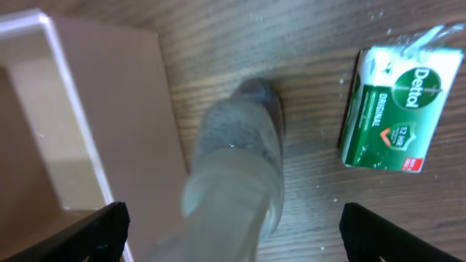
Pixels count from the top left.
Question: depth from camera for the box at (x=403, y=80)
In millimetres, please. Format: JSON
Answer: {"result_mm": 156}

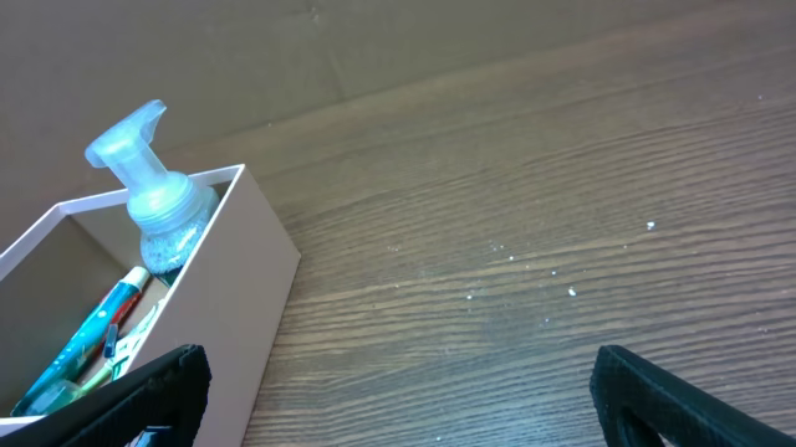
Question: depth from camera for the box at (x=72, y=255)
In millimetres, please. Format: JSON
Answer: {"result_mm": 345}

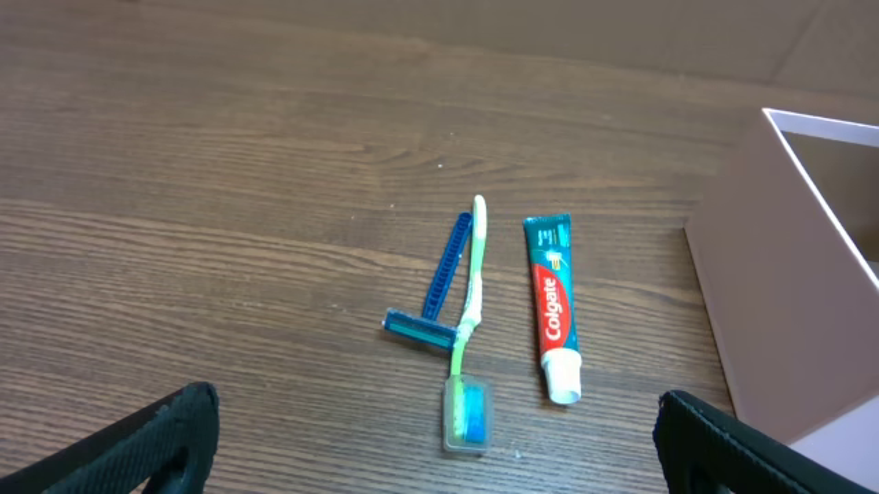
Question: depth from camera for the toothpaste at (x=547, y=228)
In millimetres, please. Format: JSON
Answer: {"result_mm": 316}

